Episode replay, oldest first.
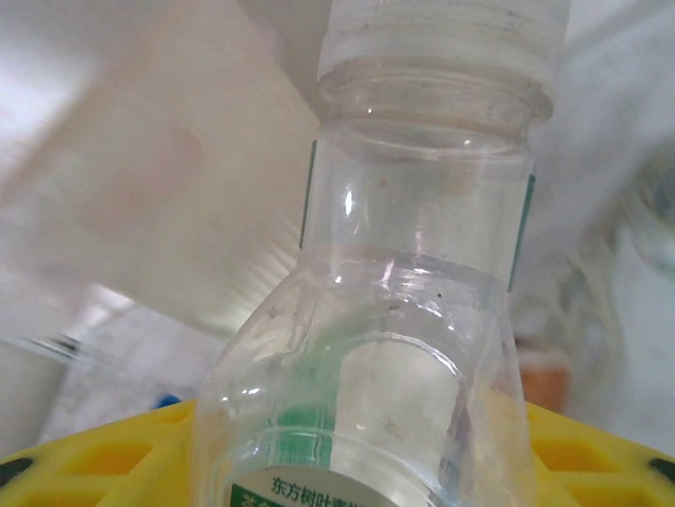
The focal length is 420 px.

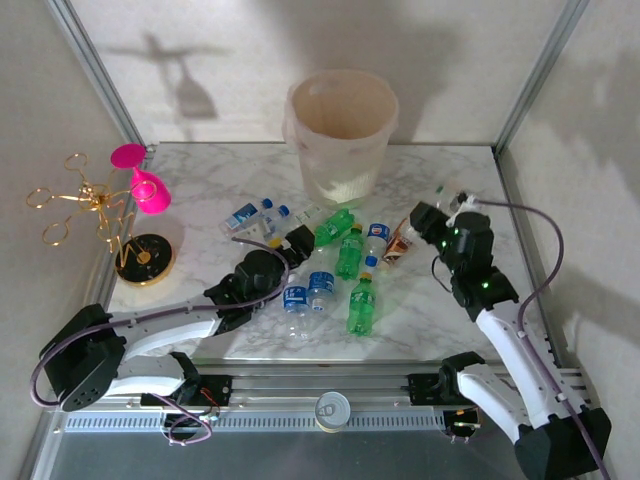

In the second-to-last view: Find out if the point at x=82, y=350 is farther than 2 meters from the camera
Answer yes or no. No.
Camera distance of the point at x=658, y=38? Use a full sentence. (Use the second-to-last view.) Seen from the camera, the point at x=658, y=38 lies at a depth of 0.42 meters.
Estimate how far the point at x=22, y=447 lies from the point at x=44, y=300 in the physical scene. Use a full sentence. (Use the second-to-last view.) Taking depth into account, the point at x=44, y=300 and the point at x=22, y=447 are 0.69 meters apart.
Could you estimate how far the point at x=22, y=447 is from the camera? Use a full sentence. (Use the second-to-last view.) The estimated depth of the point at x=22, y=447 from the camera is 0.75 meters.
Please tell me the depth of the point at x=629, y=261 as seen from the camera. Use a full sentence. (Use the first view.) The depth of the point at x=629, y=261 is 0.31 meters.
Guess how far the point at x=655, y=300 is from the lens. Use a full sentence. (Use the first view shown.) Measured from the camera, the point at x=655, y=300 is 0.29 meters away.
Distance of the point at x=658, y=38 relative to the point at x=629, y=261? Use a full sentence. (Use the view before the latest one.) The actual distance between the point at x=629, y=261 and the point at x=658, y=38 is close to 0.27 meters.
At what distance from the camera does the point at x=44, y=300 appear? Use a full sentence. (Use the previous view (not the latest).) Relative to the camera, the point at x=44, y=300 sits at a depth of 0.27 meters.
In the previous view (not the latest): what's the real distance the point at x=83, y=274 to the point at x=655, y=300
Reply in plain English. Straight-line distance, the point at x=83, y=274 to the point at x=655, y=300: 0.39 meters.
